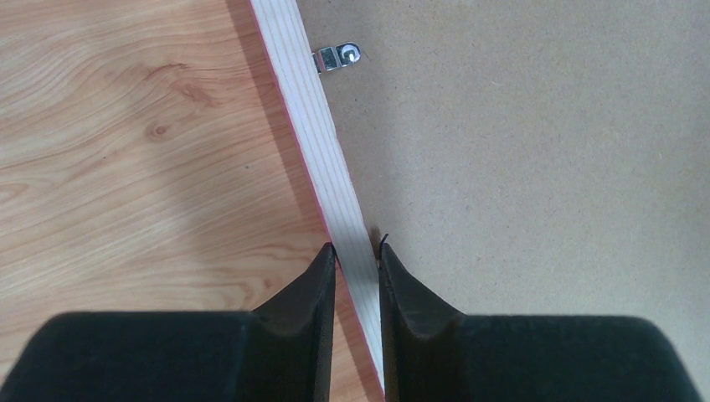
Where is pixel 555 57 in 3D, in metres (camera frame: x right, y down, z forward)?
(0.088, -0.067, 0.162)

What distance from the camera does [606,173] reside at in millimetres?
185

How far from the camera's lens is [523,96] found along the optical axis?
16.4cm

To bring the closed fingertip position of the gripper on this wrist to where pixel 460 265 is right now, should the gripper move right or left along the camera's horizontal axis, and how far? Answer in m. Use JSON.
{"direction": "right", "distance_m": 0.049}

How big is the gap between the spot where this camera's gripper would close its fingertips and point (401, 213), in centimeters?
2.7

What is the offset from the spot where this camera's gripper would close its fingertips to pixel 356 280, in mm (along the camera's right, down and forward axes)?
(-1, 13, 3)

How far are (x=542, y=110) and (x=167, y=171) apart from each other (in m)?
0.164

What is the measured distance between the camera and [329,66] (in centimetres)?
13.7

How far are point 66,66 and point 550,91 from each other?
0.631ft

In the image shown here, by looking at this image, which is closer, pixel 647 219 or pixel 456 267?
pixel 456 267

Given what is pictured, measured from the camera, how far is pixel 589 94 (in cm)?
17.1

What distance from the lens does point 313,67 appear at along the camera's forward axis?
0.428 feet

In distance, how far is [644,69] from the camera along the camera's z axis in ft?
0.568

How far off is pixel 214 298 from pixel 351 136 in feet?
0.288

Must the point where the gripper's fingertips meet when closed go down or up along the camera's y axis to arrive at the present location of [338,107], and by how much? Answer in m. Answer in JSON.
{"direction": "up", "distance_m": 0.057}

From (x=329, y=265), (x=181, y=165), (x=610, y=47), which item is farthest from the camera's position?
(x=610, y=47)

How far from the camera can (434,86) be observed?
0.502 ft

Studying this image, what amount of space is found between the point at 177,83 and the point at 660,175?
23.8 centimetres

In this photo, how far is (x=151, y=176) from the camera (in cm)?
13.4

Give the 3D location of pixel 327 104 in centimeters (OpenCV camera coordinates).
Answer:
(-1.3, -4.0, 14.3)

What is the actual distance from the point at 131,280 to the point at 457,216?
0.463ft

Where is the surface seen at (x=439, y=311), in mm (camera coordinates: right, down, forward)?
(17, 24, 80)

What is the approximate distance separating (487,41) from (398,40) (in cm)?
4.0

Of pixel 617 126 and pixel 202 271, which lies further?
pixel 617 126

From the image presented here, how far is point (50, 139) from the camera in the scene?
0.405 ft

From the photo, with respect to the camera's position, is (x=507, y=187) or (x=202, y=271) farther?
(x=507, y=187)

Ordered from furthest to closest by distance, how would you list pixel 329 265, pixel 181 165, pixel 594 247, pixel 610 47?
pixel 594 247 > pixel 610 47 > pixel 181 165 > pixel 329 265
